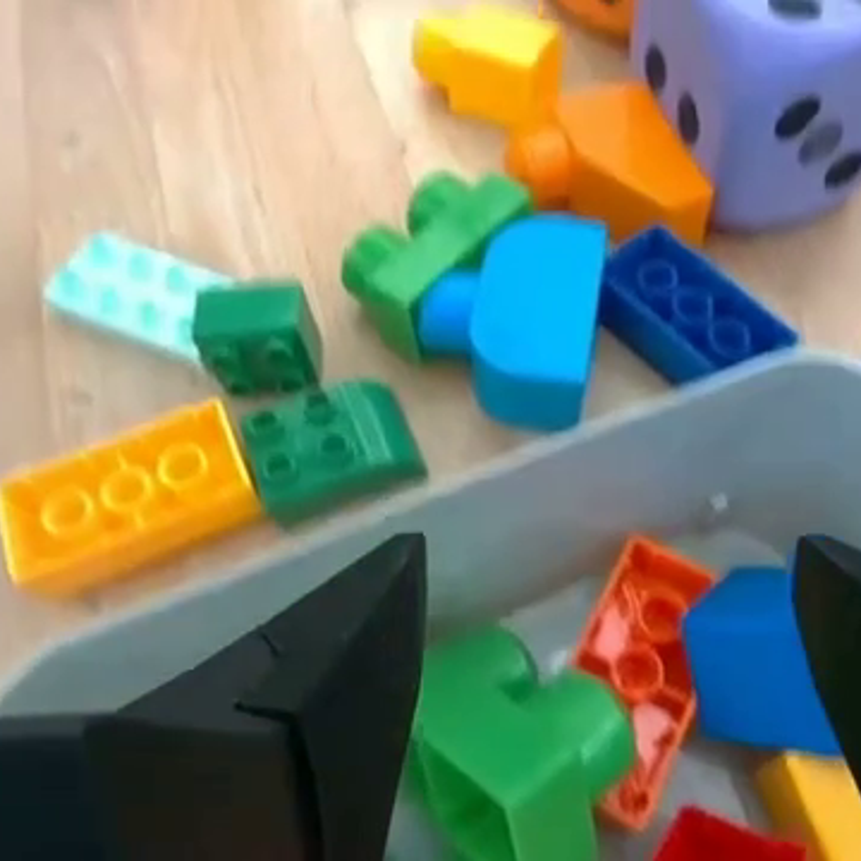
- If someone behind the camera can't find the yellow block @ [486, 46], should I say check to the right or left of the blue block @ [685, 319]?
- Left
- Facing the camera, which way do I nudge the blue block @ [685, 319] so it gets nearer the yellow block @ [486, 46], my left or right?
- Right
